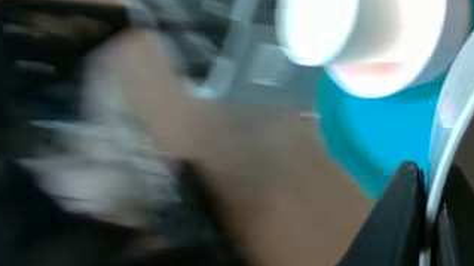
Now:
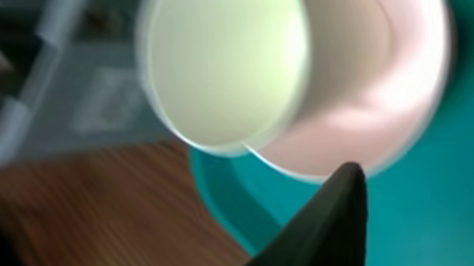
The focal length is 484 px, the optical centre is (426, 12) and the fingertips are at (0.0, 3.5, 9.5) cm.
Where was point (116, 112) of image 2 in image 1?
[270, 73]
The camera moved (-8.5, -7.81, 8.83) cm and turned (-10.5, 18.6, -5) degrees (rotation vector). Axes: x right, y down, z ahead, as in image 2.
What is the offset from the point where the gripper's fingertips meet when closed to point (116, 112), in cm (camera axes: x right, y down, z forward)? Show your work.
Match in image 1: (270, 73)
Lens distortion: small
Corrected for the turn = (270, 73) rotated by (10.5, -18.6, 5) degrees = (68, -38)
Shift in y = -38 - 112 = -150 px
Pixels from centre = -38 - 12 = -50 px
Depth = (focal length * move down - pixels from centre * move ahead) / shift = (484 * (-7.81) - (-50) * 8.83) / (-150) = (-3780.04 - (-441.5)) / (-150) = -3338.54 / (-150) = 22.3 cm
Right of the camera: about -14.5 cm
Down from the camera: about 4.6 cm
From the fingertips = (right, down, depth) - fingertips = (-14.5, 4.6, 22.3) - (0.0, 3.5, 9.5) = (-14.5, 1.1, 12.8) cm
Would closing now pinch that exact spot? no
